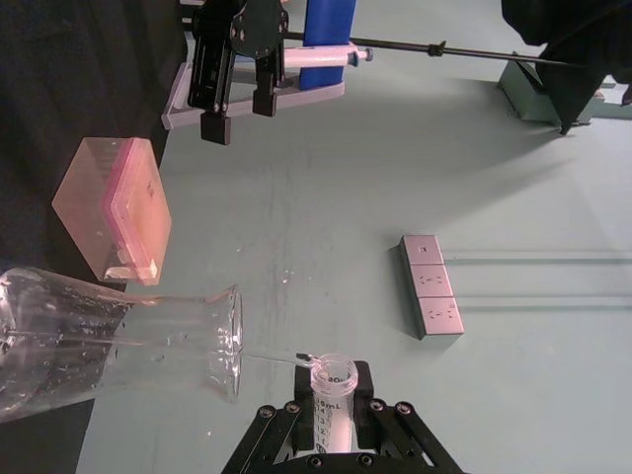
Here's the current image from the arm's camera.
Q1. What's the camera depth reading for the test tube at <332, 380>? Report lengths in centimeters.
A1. 14.7 centimeters

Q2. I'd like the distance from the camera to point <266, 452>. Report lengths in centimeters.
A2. 11.2 centimeters

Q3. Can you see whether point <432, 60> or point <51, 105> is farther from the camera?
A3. point <432, 60>

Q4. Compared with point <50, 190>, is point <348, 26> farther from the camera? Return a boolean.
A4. true

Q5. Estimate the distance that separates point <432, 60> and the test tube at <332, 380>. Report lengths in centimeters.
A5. 167.1 centimeters

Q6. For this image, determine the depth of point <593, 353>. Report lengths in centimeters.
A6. 85.6 centimeters

